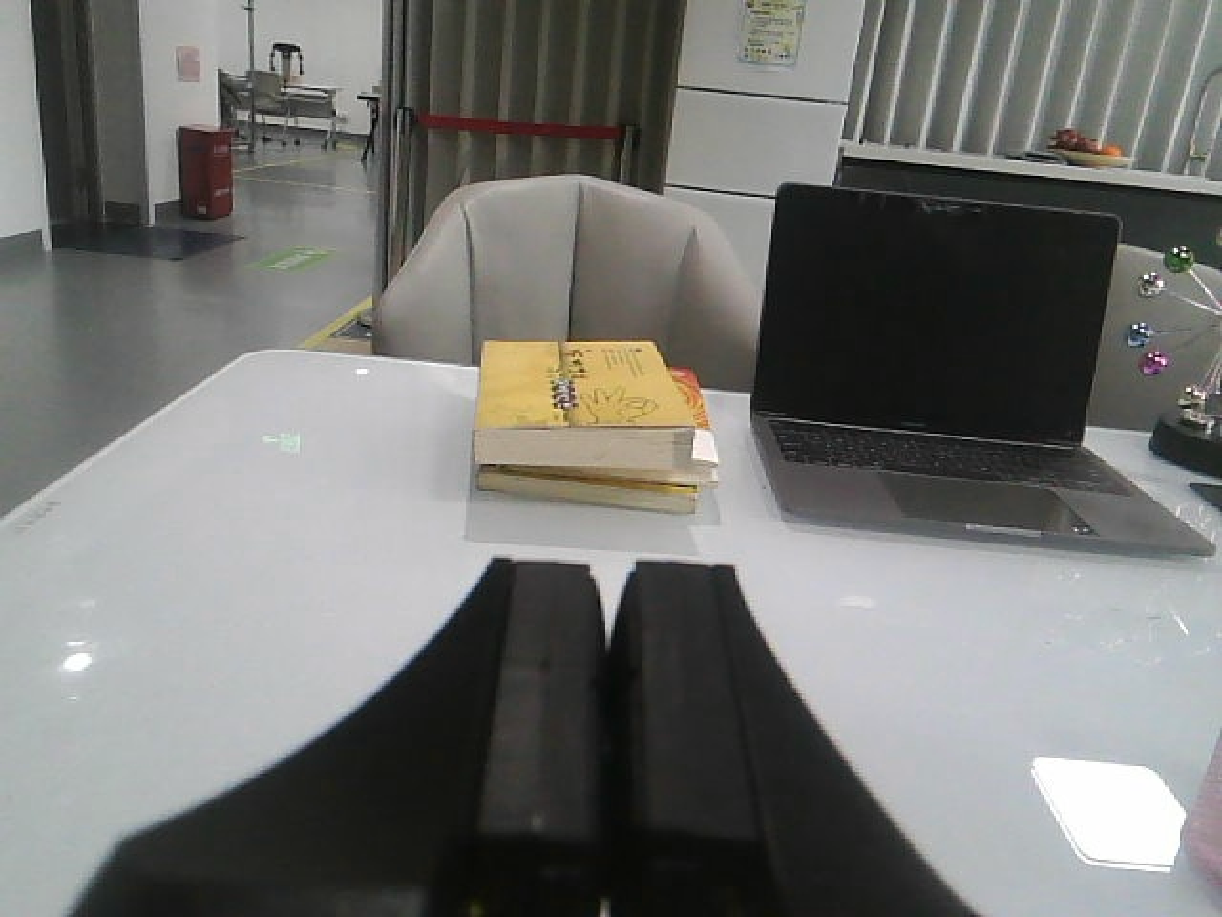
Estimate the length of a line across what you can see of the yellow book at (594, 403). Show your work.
Actual size ≈ 14.4 cm
Edges: (477, 400), (689, 407)
Apparent size = sqrt((689 - 477)^2 + (407 - 400)^2) = 212 px
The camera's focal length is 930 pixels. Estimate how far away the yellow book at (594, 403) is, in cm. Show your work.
Distance from the camera = focal length * actual size / apparent size = 930 * 14.4 / 212 = 63.2 cm
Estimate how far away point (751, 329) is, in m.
1.11
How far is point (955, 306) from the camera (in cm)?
81.3
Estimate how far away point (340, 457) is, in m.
0.68
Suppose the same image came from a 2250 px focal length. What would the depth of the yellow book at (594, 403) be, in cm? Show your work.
Distance from the camera = focal length * actual size / apparent size = 2250 * 14.4 / 212 = 152.8 cm
